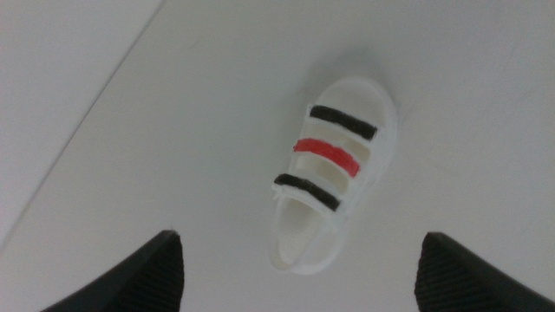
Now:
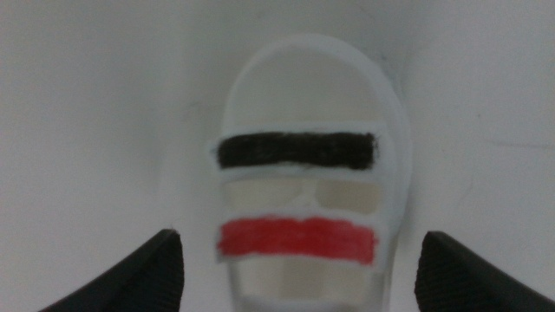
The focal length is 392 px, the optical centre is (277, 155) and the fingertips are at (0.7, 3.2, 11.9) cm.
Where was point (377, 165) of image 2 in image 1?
[373, 140]
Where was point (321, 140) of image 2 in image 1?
[355, 121]
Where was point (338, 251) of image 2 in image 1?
[342, 165]
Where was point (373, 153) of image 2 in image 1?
[373, 135]
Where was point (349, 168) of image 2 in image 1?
[362, 136]
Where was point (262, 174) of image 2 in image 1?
[326, 123]
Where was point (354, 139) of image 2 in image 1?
[368, 127]
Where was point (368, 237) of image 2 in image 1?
[356, 166]
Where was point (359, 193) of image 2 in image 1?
[362, 148]
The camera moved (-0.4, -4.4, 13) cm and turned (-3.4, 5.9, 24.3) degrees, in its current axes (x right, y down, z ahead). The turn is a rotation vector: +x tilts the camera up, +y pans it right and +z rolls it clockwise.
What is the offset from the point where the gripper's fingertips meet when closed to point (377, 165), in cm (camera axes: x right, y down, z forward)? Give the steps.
Same point in image 1: (373, 140)
Lens distortion: small
Without the rotation = (373, 140) rotated by (3.4, -5.9, -24.3) degrees = (314, 88)
Shift in y = 88 - 165 = -77 px
Pixels from centre = 88 - 155 = -67 px
Depth = (focal length · move down - pixels from centre · move ahead) / shift = (392 · (-4.4) - (-67) · 13) / (-77) = (-1724.8 - (-871)) / (-77) = -853.8 / (-77) = 11.1 cm
Right of the camera = (x - centre x) · depth / focal length = (377 - 277) · 11.1 / 392 = 2.8 cm
Down from the camera = (y - centre y) · depth / focal length = (165 - 155) · 11.1 / 392 = 0.3 cm
Offset = (right, down, depth) - fingertips = (2.8, 0.3, 11.1) - (0.7, 3.2, 11.9) = (2.1, -2.9, -0.8) cm
Between the fingers? no
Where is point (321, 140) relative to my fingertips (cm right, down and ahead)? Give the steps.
Same point in image 1: (355, 121)
Lens distortion: small
Without the rotation = (355, 121) rotated by (3.4, -5.9, -24.3) degrees = (290, 78)
Shift in y = 78 - 140 = -62 px
Pixels from centre = 78 - 155 = -77 px
Depth = (focal length · move down - pixels from centre · move ahead) / shift = (392 · (-4.4) - (-77) · 13) / (-62) = (-1724.8 - (-1001)) / (-62) = -723.8 / (-62) = 11.7 cm
Right of the camera = (x - centre x) · depth / focal length = (321 - 277) · 11.7 / 392 = 1.3 cm
Down from the camera = (y - centre y) · depth / focal length = (140 - 155) · 11.7 / 392 = -0.4 cm
Offset = (right, down, depth) - fingertips = (1.3, -0.4, 11.7) - (0.7, 3.2, 11.9) = (0.6, -3.6, -0.2) cm
Between the fingers? no
